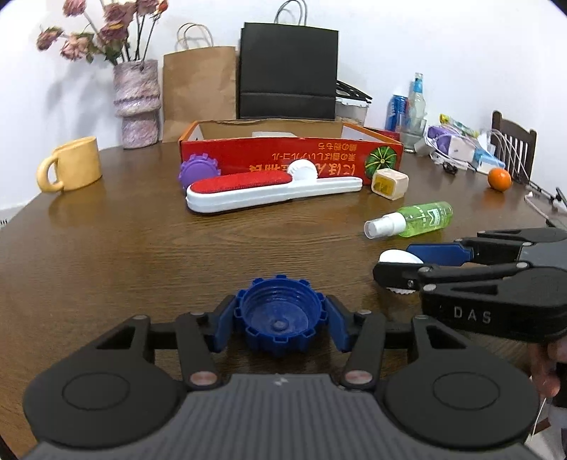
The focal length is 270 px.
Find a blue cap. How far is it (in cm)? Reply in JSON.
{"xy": [280, 313], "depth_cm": 15.2}
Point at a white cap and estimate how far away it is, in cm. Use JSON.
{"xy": [392, 224], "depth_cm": 23.7}
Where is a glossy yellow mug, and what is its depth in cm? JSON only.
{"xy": [75, 160], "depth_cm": 33.7}
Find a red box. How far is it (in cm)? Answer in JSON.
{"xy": [243, 146], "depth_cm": 31.8}
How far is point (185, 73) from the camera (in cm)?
58.0
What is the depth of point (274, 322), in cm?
14.7
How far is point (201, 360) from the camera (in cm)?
6.9
